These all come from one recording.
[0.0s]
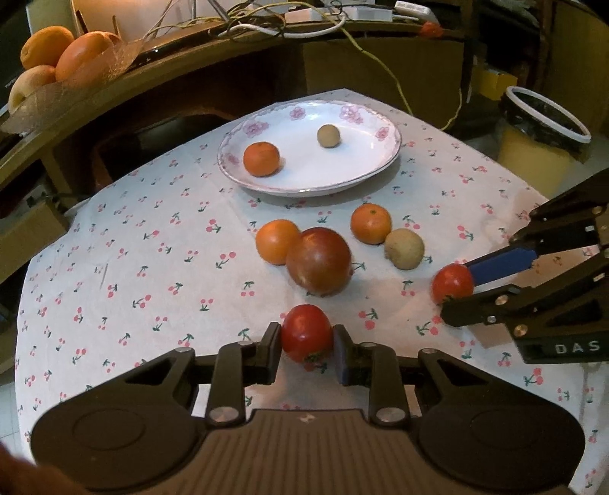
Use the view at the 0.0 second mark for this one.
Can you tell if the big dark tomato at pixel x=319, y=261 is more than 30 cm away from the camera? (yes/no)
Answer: no
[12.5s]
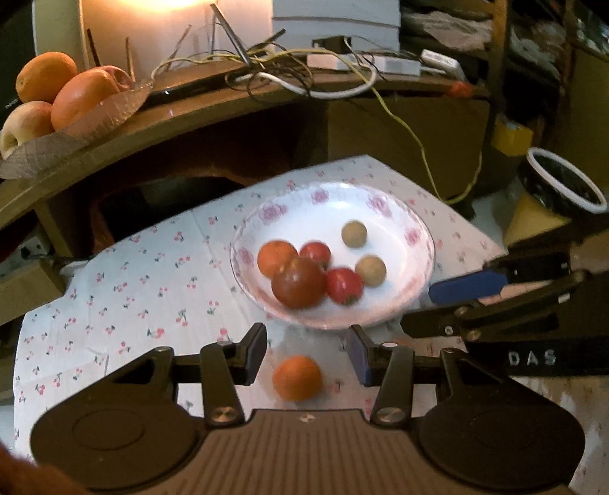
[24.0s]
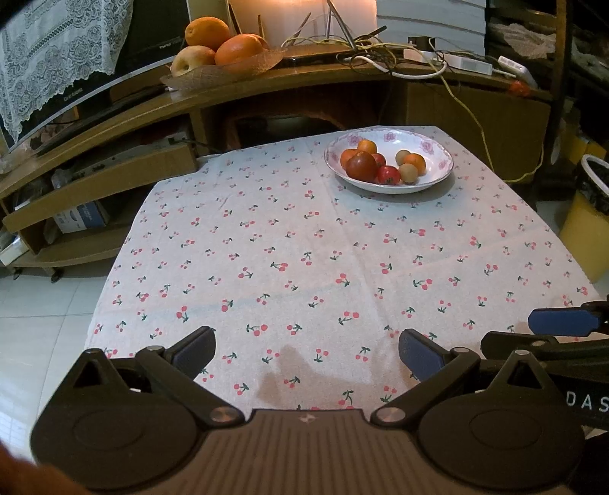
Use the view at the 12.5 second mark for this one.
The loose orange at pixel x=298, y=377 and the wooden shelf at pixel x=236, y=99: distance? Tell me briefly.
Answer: It comes to 29.3 cm.
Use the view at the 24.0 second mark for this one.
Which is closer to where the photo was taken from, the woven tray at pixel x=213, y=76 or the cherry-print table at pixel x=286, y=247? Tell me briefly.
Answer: That would be the cherry-print table.
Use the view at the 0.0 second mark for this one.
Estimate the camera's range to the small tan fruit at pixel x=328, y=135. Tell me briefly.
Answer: 27.9 cm, roughly.
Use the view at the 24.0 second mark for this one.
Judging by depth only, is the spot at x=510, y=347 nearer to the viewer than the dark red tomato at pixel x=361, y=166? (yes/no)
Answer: yes
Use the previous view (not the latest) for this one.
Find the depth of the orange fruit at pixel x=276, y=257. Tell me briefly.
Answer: Maybe 23.8 cm.
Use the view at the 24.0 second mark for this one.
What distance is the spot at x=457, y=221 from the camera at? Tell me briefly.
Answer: It's roughly 30.5 cm from the lens.
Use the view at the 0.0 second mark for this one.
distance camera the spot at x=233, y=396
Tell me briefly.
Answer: It's 6.8 cm away.
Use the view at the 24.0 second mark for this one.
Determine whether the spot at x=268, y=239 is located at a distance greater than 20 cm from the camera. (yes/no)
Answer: yes
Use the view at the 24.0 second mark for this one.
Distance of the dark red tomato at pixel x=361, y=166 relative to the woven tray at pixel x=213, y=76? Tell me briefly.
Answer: It's about 28.7 cm.
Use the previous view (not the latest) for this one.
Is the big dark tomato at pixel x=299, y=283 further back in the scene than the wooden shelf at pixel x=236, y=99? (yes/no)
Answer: no
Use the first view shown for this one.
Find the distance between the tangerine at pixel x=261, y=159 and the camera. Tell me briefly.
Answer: About 25.2 cm.
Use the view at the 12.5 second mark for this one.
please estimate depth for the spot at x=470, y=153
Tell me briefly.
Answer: It's roughly 54.6 cm from the lens.
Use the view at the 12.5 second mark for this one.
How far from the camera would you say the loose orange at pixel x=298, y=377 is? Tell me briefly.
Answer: 17.6 cm.
